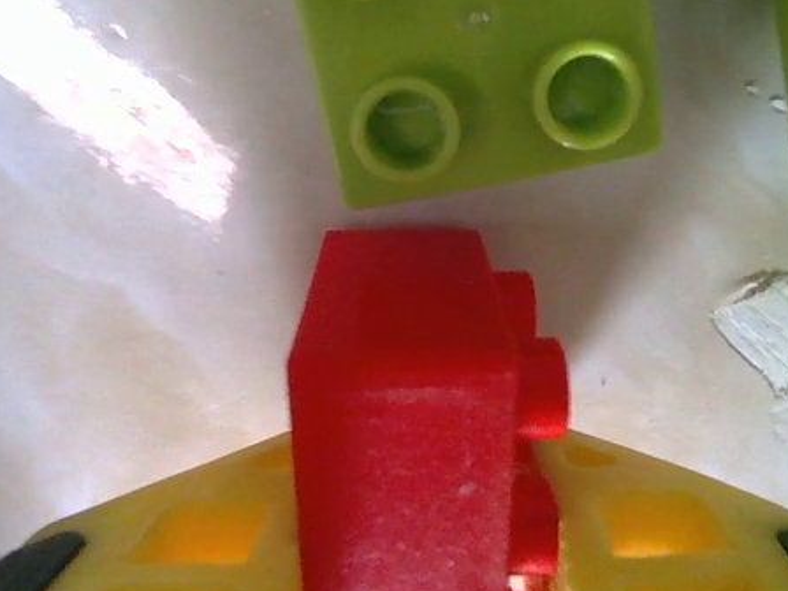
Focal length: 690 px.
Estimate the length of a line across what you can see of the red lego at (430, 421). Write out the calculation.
Real span ≈ 2.5 cm
Edge pixels: (292, 421), (567, 421)
Apparent span = 567 − 292 = 275 px
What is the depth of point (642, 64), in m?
0.062
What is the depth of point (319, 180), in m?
0.086
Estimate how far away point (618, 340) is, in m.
0.092
